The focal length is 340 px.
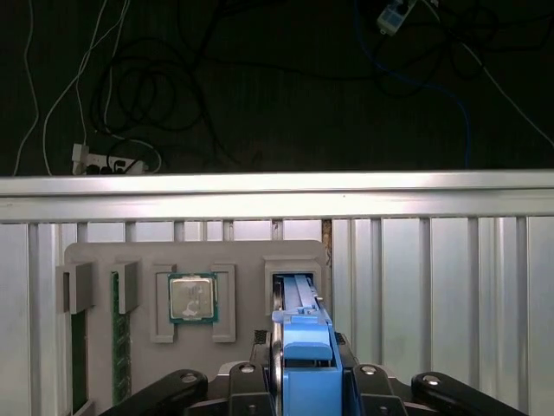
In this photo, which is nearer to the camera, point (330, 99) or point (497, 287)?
point (497, 287)

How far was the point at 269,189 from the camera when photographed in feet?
0.911

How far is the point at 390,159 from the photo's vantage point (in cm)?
111.5

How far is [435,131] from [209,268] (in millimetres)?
1073

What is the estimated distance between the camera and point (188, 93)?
110.4 cm

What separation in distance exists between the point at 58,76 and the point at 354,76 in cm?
97.3

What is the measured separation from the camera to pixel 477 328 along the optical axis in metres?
0.277

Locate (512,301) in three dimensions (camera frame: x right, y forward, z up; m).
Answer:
(0.193, 0.277, -0.073)

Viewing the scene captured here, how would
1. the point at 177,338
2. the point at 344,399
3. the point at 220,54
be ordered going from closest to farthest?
1. the point at 344,399
2. the point at 177,338
3. the point at 220,54

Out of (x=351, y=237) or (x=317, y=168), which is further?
(x=317, y=168)

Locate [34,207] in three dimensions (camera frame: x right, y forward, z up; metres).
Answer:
(-0.199, 0.278, 0.004)

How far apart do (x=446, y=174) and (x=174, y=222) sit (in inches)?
8.82

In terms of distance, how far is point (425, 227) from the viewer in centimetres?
27.8

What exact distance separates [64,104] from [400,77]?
110.5 cm

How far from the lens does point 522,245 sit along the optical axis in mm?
277

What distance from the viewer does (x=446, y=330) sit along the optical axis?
0.910 ft

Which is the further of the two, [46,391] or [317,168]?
[317,168]

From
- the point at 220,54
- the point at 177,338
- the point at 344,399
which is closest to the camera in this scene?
the point at 344,399

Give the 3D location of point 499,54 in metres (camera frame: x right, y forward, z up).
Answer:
(0.733, 1.117, 0.521)

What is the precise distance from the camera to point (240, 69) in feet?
3.619

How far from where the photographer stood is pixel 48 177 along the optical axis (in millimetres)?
279

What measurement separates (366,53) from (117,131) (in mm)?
850

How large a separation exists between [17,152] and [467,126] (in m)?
1.486
